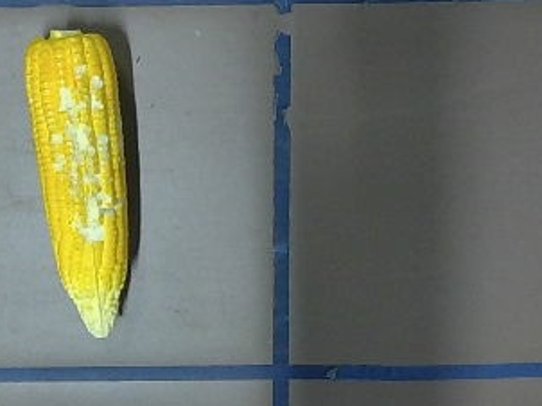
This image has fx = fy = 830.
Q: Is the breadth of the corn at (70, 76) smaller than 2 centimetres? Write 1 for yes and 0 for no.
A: 0
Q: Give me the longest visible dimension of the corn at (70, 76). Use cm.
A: Approximately 18.1 centimetres.
